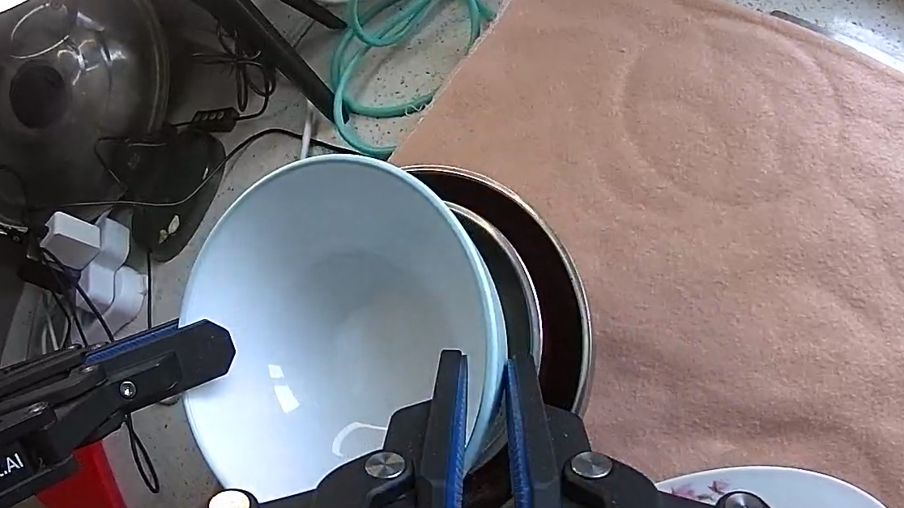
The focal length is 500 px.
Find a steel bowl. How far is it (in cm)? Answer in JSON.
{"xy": [517, 296], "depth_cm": 16.6}
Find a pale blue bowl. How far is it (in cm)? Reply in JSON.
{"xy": [339, 313], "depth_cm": 16.6}
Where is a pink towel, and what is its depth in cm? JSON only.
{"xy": [800, 183], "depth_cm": 20.5}
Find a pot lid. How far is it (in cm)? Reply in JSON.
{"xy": [63, 86], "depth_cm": 37.1}
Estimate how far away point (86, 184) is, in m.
0.416
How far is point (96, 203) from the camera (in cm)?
41.5
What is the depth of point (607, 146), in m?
0.248
